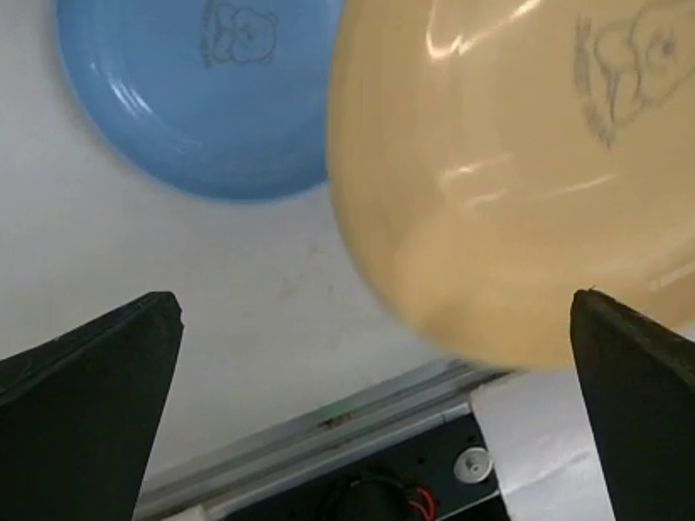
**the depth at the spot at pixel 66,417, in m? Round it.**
Around 0.10 metres.

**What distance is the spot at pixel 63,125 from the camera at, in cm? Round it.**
Around 40 centimetres.

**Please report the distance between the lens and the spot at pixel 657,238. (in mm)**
Around 213 millimetres.

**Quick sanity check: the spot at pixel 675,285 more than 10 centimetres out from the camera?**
Yes.

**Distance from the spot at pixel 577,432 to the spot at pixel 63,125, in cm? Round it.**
Around 42 centimetres.

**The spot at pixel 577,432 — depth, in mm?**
Around 507 millimetres.

